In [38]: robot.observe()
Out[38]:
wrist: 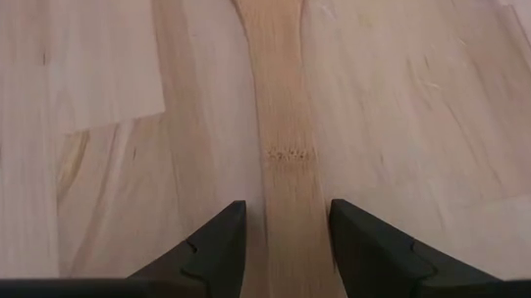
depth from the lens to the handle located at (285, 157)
11.1 cm
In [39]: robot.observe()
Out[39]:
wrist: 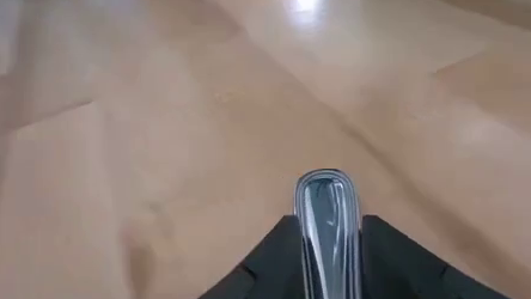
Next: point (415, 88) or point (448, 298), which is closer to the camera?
point (448, 298)
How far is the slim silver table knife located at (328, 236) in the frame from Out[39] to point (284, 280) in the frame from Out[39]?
2.9 cm
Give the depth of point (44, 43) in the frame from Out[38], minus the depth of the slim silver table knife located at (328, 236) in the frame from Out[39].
3.6 cm
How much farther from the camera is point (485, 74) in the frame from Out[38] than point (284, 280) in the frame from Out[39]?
4.9 cm
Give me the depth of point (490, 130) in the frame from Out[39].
11.2 cm
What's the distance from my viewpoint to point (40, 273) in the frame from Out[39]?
9.9 cm
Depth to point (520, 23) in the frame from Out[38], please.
12.1 cm
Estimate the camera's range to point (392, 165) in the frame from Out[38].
11.0 cm
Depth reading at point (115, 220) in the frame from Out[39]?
10.8 cm
